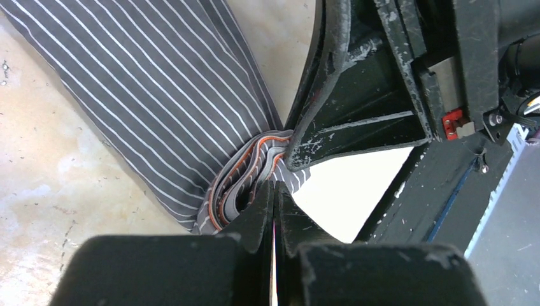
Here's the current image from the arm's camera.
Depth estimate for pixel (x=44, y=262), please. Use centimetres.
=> around 13.4 cm
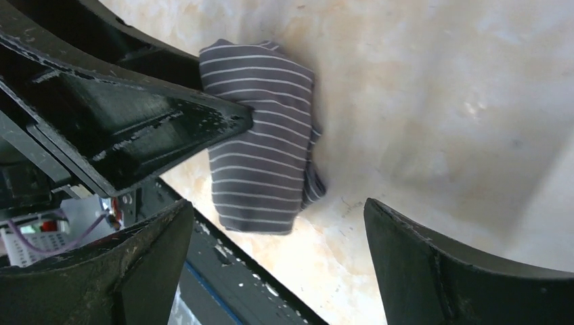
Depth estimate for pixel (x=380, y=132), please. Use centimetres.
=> around 15.5 cm
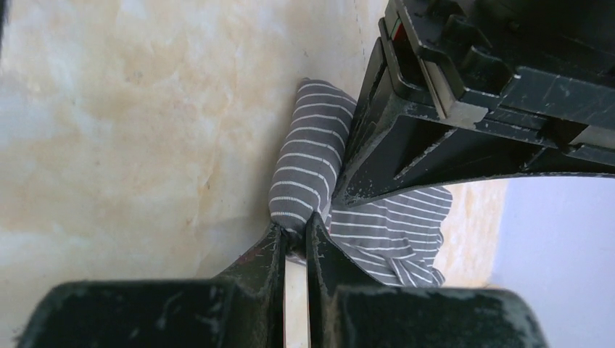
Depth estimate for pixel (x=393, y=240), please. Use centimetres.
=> around 20.8 cm
